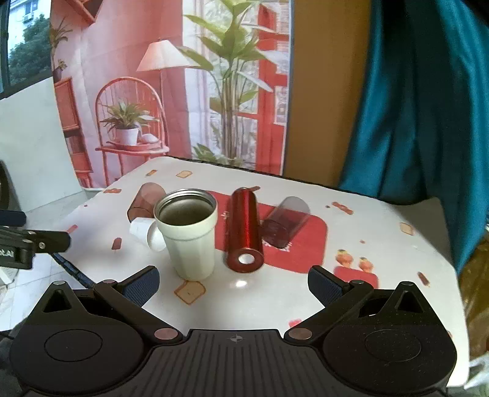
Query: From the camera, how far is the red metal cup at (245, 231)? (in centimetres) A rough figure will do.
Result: 39 centimetres
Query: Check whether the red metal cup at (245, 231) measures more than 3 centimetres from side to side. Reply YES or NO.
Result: YES
